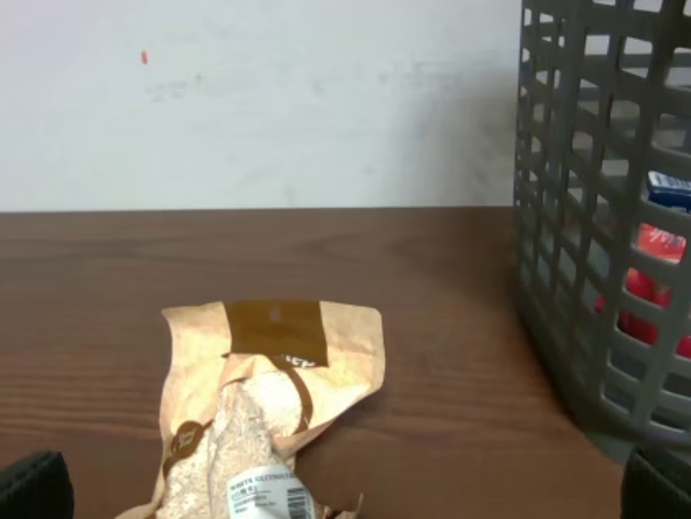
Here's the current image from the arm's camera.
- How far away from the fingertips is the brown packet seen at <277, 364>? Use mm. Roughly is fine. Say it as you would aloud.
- two hundred thirty-eight millimetres
